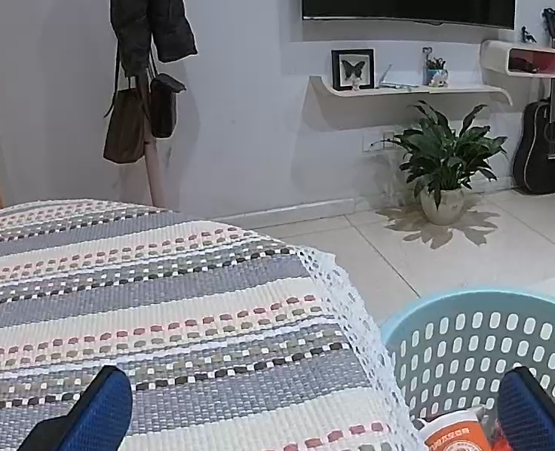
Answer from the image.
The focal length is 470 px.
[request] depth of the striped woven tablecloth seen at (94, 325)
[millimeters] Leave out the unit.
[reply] 326
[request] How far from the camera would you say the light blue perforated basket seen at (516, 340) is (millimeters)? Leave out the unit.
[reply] 465
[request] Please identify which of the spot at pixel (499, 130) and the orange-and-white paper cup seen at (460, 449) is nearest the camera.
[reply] orange-and-white paper cup seen at (460, 449)
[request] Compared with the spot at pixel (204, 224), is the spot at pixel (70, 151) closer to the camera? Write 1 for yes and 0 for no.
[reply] 0
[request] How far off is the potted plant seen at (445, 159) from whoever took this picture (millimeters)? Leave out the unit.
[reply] 1829
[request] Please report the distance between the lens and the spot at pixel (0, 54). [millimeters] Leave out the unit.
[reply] 1563
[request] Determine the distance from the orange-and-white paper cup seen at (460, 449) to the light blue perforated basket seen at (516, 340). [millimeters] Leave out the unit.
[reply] 146
